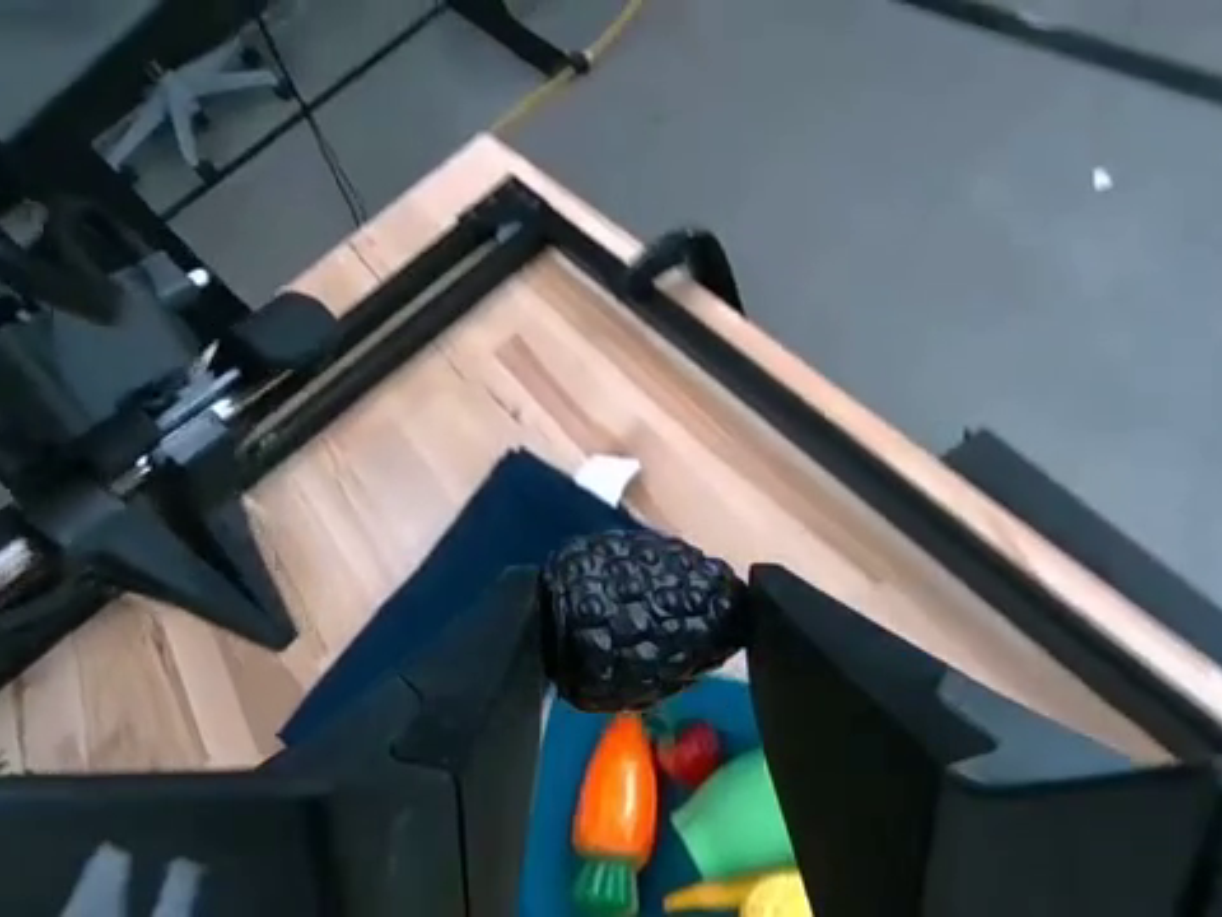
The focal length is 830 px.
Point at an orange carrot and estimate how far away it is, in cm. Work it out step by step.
Position in the image: (614, 783)
Edge pixels: (574, 815), (658, 815)
Span in the image = 658 - 574 = 84 px
Actual span ~ 4.0 cm
Distance = focal length * actual span / span in the image = 830 * 4.0 / 84 = 39.5 cm
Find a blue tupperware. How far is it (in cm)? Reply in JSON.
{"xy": [566, 796], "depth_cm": 39.9}
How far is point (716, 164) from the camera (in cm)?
190.8
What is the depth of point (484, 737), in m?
0.067
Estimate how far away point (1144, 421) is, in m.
1.292
